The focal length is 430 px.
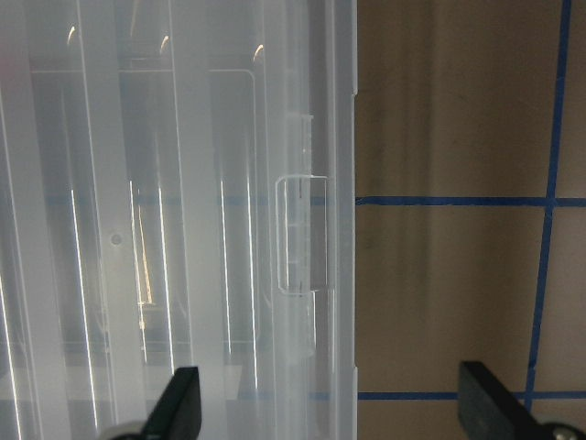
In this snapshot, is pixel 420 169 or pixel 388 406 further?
pixel 388 406

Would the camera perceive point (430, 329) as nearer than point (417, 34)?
No

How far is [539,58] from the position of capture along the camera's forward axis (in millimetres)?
456

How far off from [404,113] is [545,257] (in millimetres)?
234

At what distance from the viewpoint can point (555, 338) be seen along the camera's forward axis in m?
0.506

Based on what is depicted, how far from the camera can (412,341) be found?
19.87 inches

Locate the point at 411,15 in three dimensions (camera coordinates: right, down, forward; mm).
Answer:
(123, -215, 447)

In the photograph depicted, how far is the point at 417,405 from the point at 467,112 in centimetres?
34.9

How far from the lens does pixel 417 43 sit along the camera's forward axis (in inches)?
17.79

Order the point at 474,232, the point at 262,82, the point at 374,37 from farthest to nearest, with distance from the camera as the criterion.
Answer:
1. the point at 474,232
2. the point at 374,37
3. the point at 262,82

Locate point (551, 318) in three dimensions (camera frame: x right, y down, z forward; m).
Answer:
(0.303, 0.116, 0.502)

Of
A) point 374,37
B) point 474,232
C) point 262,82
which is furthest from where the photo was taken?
point 474,232

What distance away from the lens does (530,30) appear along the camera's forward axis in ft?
1.480

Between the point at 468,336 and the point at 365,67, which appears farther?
the point at 468,336

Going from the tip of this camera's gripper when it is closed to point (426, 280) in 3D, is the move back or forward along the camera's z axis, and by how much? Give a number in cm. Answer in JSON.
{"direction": "forward", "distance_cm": 33.3}

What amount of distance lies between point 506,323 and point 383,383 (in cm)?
16.3

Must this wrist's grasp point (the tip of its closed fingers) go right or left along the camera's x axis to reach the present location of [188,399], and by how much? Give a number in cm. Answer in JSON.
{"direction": "left", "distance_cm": 4.4}

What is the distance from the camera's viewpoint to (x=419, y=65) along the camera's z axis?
455mm

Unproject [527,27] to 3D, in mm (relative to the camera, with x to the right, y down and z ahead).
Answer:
(248, -204, 451)

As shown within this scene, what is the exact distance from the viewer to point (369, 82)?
45.8 centimetres

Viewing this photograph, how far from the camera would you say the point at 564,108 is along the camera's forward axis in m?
0.464

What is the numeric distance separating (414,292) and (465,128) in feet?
0.633

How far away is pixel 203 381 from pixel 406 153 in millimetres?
330

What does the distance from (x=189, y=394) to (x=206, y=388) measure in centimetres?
35.3

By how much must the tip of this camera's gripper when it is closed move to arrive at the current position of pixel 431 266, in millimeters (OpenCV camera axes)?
(146, -4, 330)

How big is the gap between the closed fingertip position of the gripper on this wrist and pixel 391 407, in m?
0.410

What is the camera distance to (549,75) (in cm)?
45.9
